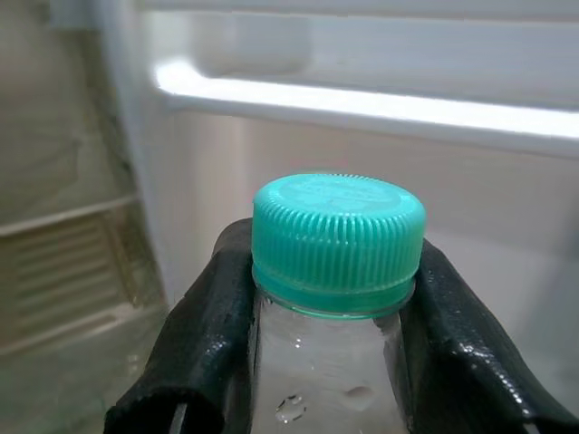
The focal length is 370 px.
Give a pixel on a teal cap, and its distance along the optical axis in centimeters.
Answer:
(337, 235), 5.7 centimeters

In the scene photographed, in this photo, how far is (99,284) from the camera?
0.534 m

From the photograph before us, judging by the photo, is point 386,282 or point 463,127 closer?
point 386,282

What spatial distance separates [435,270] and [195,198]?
18.8 centimetres

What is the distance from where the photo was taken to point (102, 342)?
51.2 cm

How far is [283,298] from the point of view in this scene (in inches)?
2.50

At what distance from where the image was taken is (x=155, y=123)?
0.192m

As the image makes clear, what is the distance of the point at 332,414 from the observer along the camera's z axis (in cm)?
7.4

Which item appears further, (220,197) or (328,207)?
(220,197)

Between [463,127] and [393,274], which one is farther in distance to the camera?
[463,127]

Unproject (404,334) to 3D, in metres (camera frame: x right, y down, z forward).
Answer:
(0.022, 0.023, 0.071)

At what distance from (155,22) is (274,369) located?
0.550 feet

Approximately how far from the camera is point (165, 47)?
17.9 cm

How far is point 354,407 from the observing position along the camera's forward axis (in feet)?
0.239

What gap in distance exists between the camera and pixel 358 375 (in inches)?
2.75

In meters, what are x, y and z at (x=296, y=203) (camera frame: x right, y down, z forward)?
(0.001, -0.002, 0.063)

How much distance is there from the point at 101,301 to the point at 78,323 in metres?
0.039

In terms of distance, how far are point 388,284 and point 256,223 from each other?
0.025 meters
